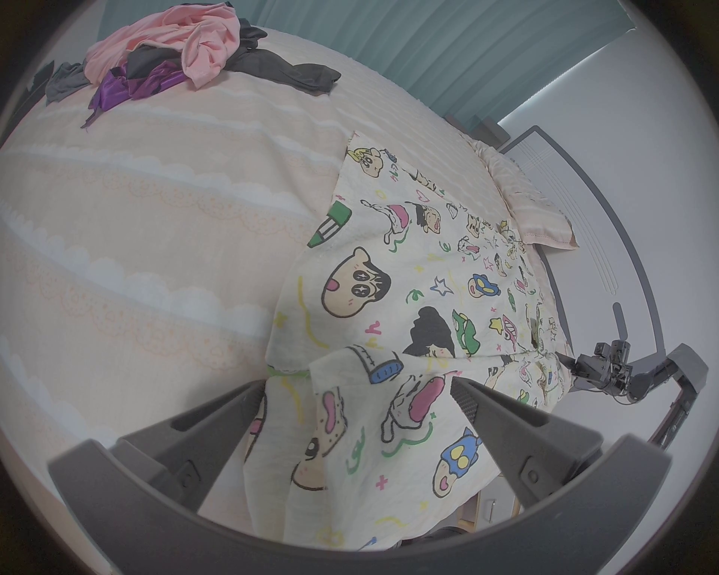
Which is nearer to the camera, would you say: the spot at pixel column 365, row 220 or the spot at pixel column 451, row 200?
spot at pixel column 365, row 220
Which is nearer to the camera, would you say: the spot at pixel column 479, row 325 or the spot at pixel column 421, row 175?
spot at pixel column 479, row 325
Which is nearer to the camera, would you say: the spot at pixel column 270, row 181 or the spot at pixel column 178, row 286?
spot at pixel column 178, row 286
